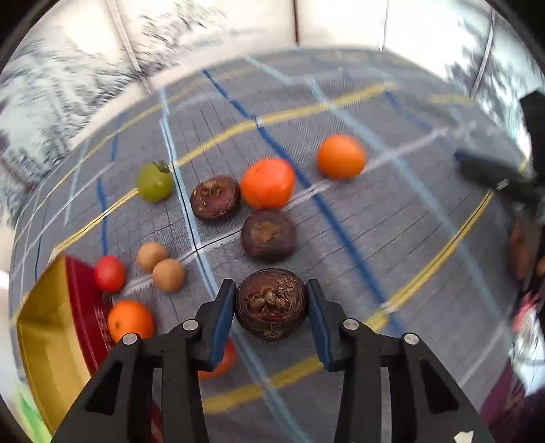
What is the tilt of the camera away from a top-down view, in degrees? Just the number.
30

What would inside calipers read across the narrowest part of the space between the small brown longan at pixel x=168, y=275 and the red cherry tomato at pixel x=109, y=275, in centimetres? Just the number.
3.8

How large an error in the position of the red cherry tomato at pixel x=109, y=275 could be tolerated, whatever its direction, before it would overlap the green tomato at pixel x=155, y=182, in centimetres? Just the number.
5.8

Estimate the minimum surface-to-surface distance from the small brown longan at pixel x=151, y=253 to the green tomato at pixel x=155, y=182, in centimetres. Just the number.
4.5

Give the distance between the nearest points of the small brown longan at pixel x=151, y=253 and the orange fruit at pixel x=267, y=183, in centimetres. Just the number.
7.0

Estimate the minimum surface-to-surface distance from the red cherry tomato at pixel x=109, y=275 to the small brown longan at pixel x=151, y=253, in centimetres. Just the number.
2.2

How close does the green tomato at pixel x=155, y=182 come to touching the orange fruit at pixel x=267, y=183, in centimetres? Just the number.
7.1

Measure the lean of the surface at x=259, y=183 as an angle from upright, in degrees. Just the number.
73

